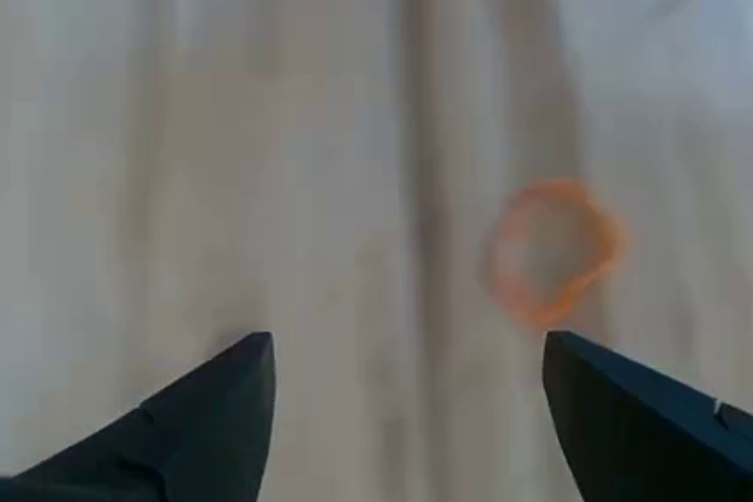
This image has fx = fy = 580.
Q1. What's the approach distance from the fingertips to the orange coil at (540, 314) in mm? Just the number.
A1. 108

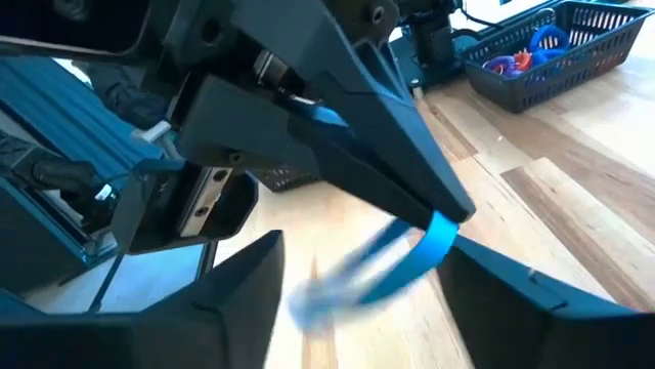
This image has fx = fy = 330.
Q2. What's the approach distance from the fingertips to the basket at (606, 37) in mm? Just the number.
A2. 259

